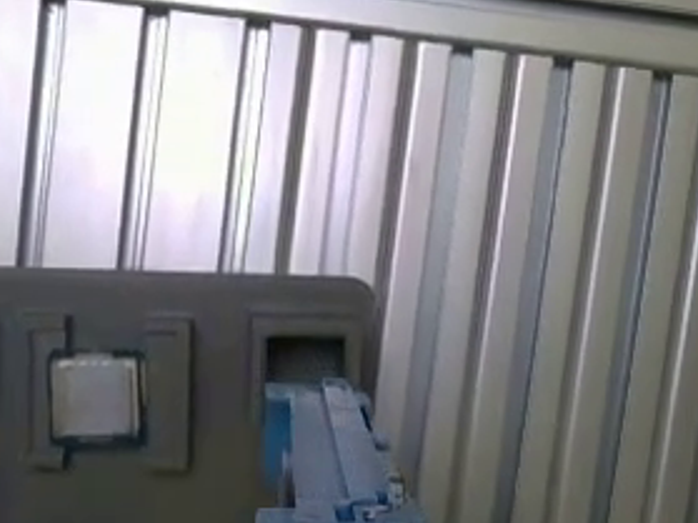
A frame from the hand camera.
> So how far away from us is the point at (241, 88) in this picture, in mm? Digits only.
383
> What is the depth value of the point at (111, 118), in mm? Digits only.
378
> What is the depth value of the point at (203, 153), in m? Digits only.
0.382
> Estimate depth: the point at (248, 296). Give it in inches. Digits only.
14.9
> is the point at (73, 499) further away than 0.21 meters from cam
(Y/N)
Y
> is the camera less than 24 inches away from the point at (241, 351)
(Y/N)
Y
